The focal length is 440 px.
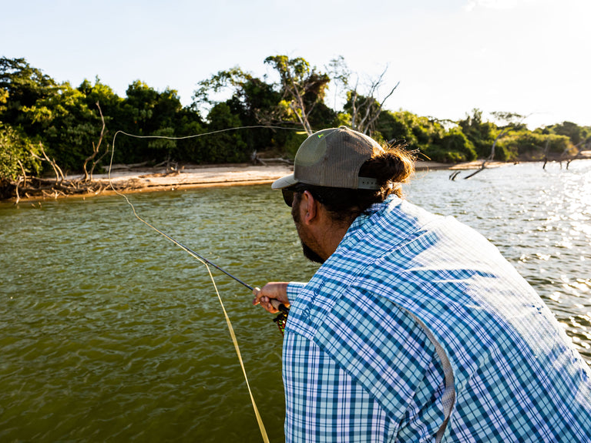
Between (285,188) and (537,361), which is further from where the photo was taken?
(285,188)

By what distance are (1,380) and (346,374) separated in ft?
16.0

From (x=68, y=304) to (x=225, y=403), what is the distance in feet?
12.1

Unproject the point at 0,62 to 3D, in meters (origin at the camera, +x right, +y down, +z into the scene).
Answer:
(-20.35, -11.03, 28.37)

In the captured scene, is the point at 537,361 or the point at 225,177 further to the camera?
the point at 225,177

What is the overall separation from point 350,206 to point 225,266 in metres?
7.37

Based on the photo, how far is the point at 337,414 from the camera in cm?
112

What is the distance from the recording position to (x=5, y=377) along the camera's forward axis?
4.52m

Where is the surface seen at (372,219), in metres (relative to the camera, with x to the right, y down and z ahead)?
(0.24, 0.00, 1.44)

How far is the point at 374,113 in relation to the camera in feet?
142

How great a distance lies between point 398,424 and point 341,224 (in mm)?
748

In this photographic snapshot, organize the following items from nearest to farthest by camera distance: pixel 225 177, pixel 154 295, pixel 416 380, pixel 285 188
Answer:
pixel 416 380
pixel 285 188
pixel 154 295
pixel 225 177

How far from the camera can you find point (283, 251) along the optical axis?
32.8 ft

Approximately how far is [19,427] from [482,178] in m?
37.5

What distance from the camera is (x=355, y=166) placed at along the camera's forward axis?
1.62m

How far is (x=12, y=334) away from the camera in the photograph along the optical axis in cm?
550

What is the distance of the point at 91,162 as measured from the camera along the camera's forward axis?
1149 inches

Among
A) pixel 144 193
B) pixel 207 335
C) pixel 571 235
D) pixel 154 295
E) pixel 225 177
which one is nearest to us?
pixel 207 335

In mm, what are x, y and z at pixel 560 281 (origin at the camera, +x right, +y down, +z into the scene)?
(4552, 1042, 8149)

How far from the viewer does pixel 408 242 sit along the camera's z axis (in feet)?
4.34

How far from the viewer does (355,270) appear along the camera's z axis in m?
1.22

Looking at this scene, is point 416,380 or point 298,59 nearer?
point 416,380

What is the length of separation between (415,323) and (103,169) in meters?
31.7
